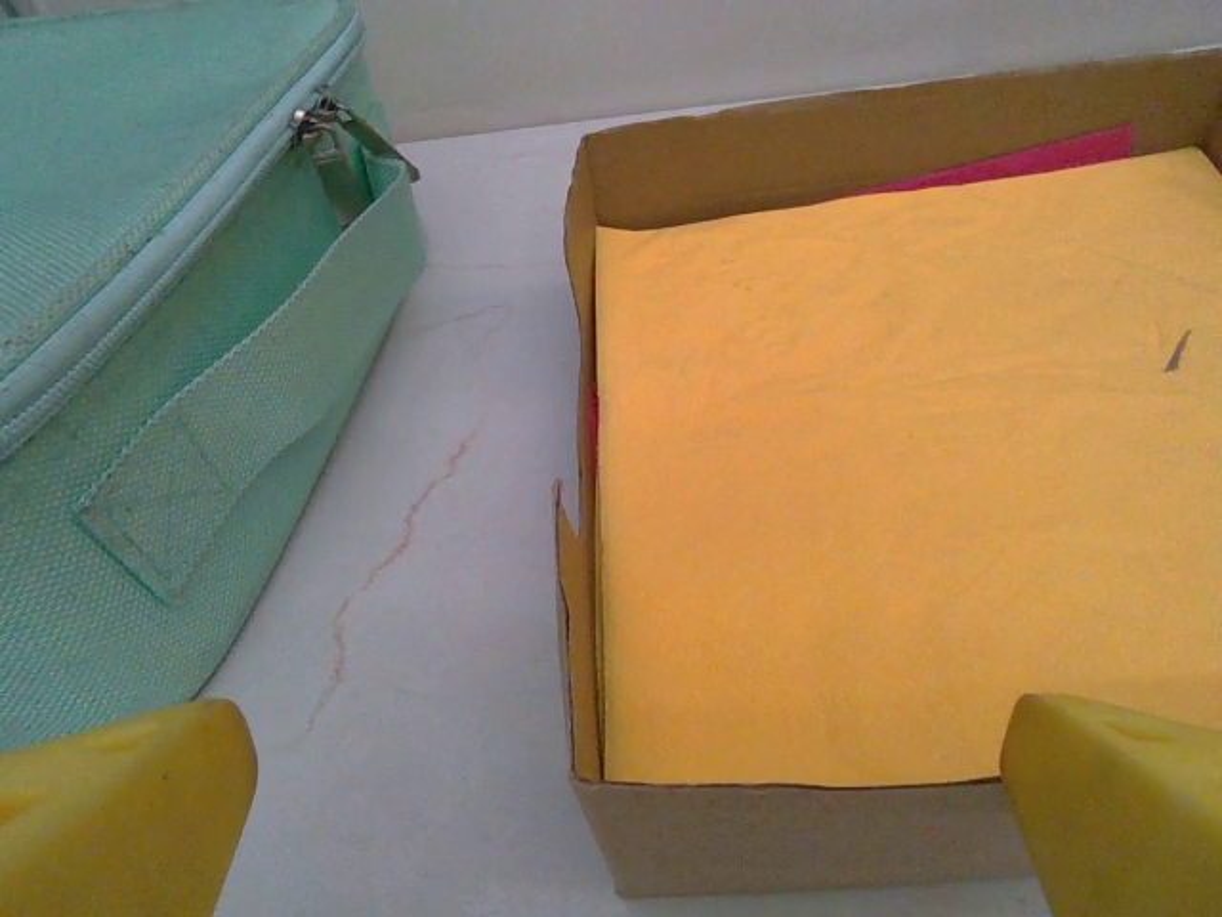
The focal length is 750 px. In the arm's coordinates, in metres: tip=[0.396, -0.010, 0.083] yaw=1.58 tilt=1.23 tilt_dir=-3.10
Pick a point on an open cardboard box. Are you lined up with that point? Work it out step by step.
Open cardboard box: pixel (802, 125)
Where the gripper would land, going straight down: (637, 791)
Offset right in the image ≈ 0.059 m
Offset up in the image ≈ 0.203 m
Image right, in the arm's axes = (cos(yaw), sin(yaw)) = (cos(1.58), sin(1.58)) = (-0.009, 1.000)
Image up, in the arm's axes = (-sin(yaw), cos(yaw)) = (-1.000, -0.009)
Move = offset right × image right + offset up × image up = 0.059 × (-0.009, 1.000) + 0.203 × (-1.000, -0.009) = (-0.204, 0.057) m
New position = tip + move = (0.396, -0.010) + (-0.204, 0.057) = (0.192, 0.047) m
Length of the move = √((-0.204)² + 0.057²) = 0.212 m
Lined up (within 0.02 m)? 0.212 ≥ 0.02, so no
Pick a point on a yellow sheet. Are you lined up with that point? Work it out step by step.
Yellow sheet: pixel (879, 478)
Where the gripper would land, going straight down: (637, 791)
Offset right in the image ≈ 0.057 m
Offset up in the image ≈ 0.080 m
Image right, in the arm's axes = (cos(yaw), sin(yaw)) = (cos(1.58), sin(1.58)) = (-0.009, 1.000)
Image up, in the arm's axes = (-sin(yaw), cos(yaw)) = (-1.000, -0.009)
Move = offset right × image right + offset up × image up = 0.057 × (-0.009, 1.000) + 0.080 × (-1.000, -0.009) = (-0.081, 0.056) m
New position = tip + move = (0.396, -0.010) + (-0.081, 0.056) = (0.315, 0.046) m
Length of the move = √((-0.081)² + 0.056²) = 0.098 m
Lined up (within 0.02 m)? 0.098 ≥ 0.02, so no
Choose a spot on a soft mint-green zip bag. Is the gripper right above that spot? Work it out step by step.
Soft mint-green zip bag: pixel (153, 384)
Where the gripper would land, going straight down: (637, 791)
Offset right in the image ≈ -0.101 m
Offset up in the image ≈ 0.082 m
Image right, in the arm's axes = (cos(yaw), sin(yaw)) = (cos(1.58), sin(1.58)) = (-0.009, 1.000)
Image up, in the arm's axes = (-sin(yaw), cos(yaw)) = (-1.000, -0.009)
Move = offset right × image right + offset up × image up = -0.101 × (-0.009, 1.000) + 0.082 × (-1.000, -0.009) = (-0.081, -0.102) m
New position = tip + move = (0.396, -0.010) + (-0.081, -0.102) = (0.315, -0.112) m
Length of the move = √((-0.081)² + (-0.102)²) = 0.130 m
Lined up (within 0.02 m)? 0.130 ≥ 0.02, so no
